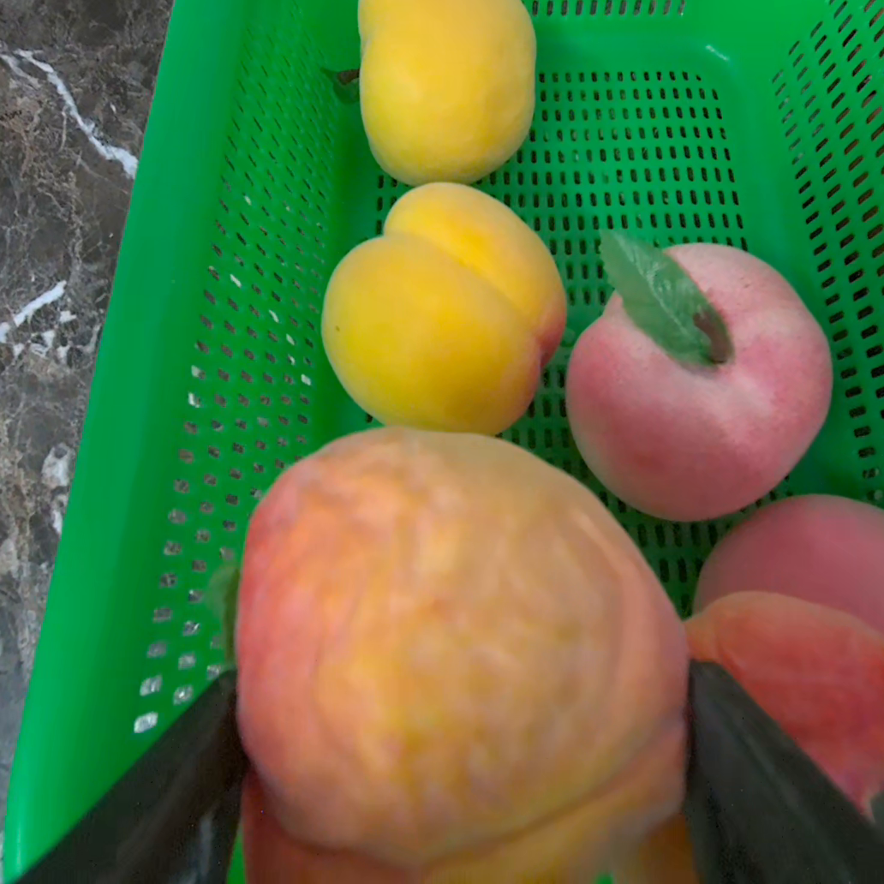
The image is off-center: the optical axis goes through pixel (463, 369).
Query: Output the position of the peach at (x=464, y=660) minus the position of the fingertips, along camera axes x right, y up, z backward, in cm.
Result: (-0.1, 1.9, 2.8)
